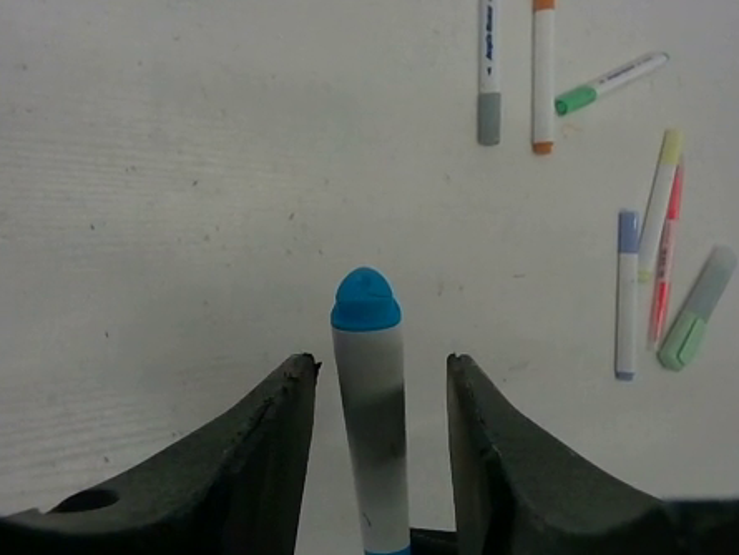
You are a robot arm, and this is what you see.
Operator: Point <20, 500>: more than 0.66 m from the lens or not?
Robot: no
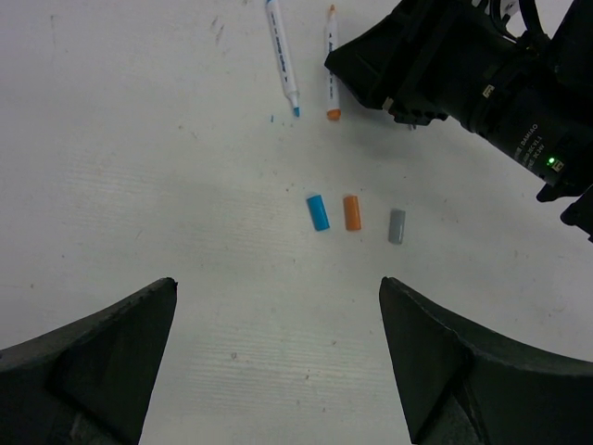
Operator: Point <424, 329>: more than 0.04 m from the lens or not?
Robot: yes
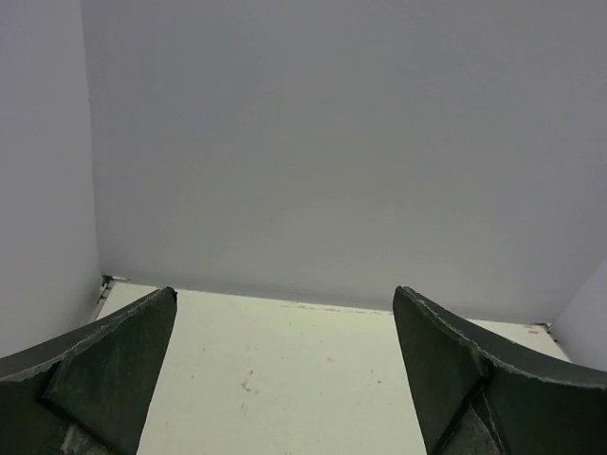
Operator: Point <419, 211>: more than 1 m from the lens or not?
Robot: no
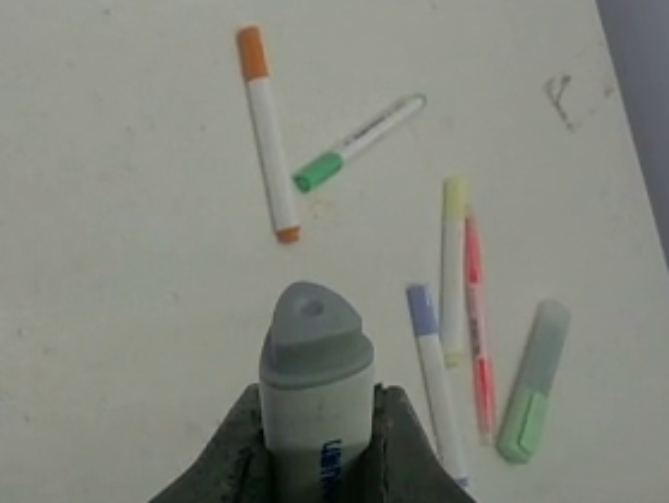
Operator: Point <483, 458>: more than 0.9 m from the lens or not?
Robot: no
